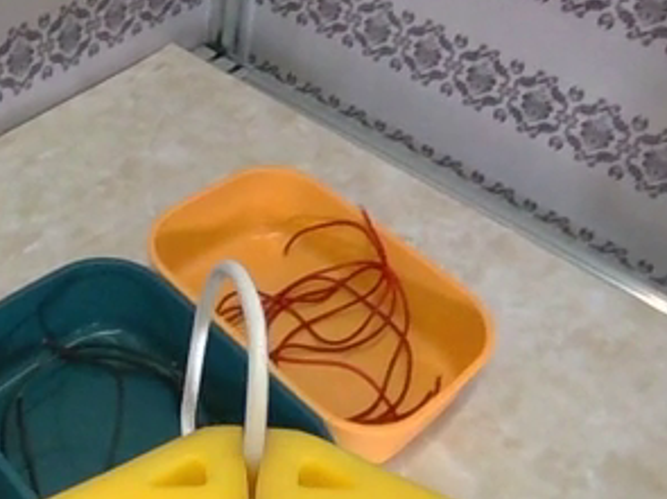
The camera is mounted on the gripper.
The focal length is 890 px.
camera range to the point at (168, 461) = 0.084 m
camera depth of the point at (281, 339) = 0.678 m
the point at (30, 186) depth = 0.754 m
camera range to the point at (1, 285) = 0.672 m
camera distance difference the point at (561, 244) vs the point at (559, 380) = 0.143 m
